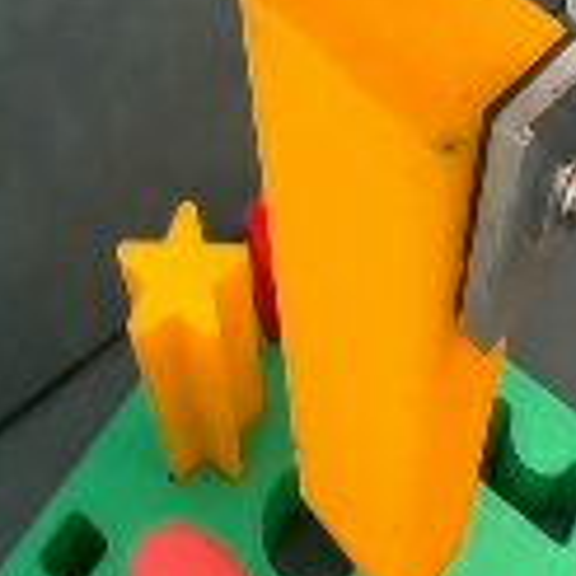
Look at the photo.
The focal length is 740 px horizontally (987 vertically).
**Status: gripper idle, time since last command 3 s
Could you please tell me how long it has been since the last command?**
3 seconds

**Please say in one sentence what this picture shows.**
It shows a close-up of an orange gripper finger above a green board with cut-out holes, a star-shaped block and some partly visible red objects.

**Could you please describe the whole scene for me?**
A green board with shaped holes sits on a dark grey surface, with a yellow-orange star-shaped block standing in it. A large orange piece, which looks like a gripper finger with a metal part attached, fills much of the view. Parts of a red object and a pinkish-red rounded object can also be seen.

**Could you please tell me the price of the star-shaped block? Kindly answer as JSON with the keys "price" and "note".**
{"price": null, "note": "The price can't be told from the photo."}

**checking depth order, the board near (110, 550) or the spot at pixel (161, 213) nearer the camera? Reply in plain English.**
Should be the board near (110, 550).

